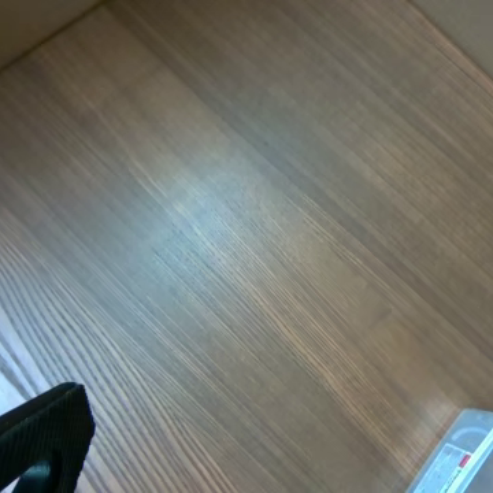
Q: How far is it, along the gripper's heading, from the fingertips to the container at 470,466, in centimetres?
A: 16.1 cm
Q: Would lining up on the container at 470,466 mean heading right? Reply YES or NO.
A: YES
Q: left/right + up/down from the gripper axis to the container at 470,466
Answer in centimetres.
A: right by 12.8 cm, then down by 22.9 cm
